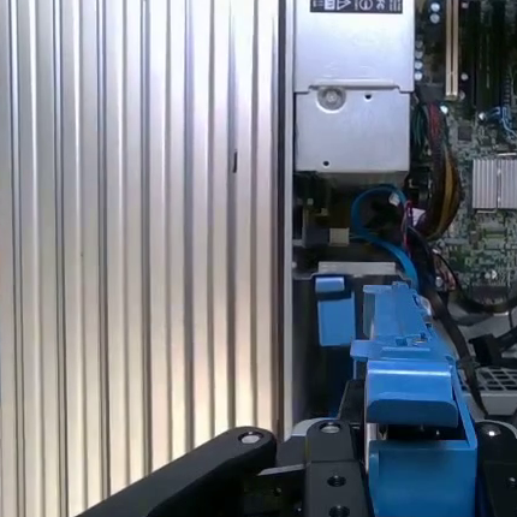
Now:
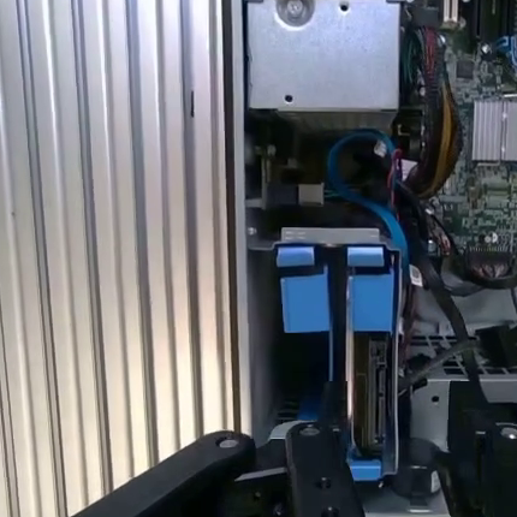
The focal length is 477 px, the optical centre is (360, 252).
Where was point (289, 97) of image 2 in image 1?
[326, 163]
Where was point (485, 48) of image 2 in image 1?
[481, 116]
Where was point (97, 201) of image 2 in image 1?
[153, 243]
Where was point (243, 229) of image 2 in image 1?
[290, 263]
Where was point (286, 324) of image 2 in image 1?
[321, 338]
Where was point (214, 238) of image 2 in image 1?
[251, 275]
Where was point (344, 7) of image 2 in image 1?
[368, 97]
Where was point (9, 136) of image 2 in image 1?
[82, 189]
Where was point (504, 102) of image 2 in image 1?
[498, 160]
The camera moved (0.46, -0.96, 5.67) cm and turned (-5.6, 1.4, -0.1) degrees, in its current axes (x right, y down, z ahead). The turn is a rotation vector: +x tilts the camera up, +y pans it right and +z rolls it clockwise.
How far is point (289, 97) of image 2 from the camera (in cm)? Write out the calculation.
Same point in image 1: (326, 163)
Lens distortion: small
Corrected for the turn = (326, 163) rotated by (5.6, -1.4, 0.1) degrees = (314, 113)
Disparity in x = 314 − 289 = 25 px
Pixels from centre = 314 − 360 = -46 px
Depth = (focal length × move right − pixels from centre × move ahead) ÷ disparity = (477 × 0.46 − (-46) × 5.67) ÷ 25 = (219.42 − (-260.82)) ÷ 25 = 480.24 ÷ 25 = 19.2 cm
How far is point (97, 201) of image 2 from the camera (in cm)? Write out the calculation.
Same point in image 1: (153, 243)
Lens distortion: small
Corrected for the turn = (153, 243) rotated by (5.6, -1.4, 0.1) degrees = (138, 195)
Disparity in x = 138 − 97 = 41 px
Pixels from centre = 138 − 360 = -222 px
Depth = (focal length × move right − pixels from centre × move ahead) ÷ disparity = (477 × 0.46 − (-222) × 5.67) ÷ 41 = (219.42 − (-1258.74)) ÷ 41 = 1478.16 ÷ 41 = 36.1 cm
